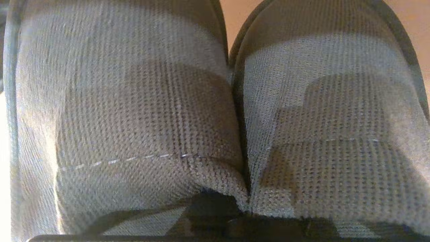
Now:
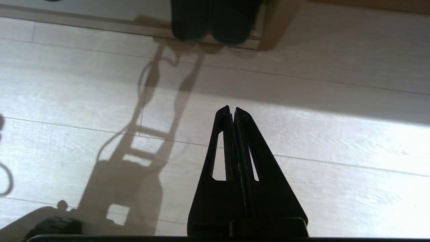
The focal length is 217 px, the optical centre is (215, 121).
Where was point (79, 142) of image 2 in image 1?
out of view
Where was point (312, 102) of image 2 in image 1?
out of view
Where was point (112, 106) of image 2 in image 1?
out of view
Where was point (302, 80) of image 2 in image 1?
out of view
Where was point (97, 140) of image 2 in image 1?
out of view
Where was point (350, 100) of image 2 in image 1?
out of view
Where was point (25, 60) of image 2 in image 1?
out of view
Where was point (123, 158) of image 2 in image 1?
out of view
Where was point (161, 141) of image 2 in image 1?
out of view
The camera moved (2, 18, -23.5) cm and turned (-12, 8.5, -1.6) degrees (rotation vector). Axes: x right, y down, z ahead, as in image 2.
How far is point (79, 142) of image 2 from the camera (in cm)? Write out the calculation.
In image 1: out of view, so can't triangulate
Depth ≈ 53.3 cm
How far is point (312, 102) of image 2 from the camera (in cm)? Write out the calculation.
In image 1: out of view, so can't triangulate
Depth ≈ 52.1 cm
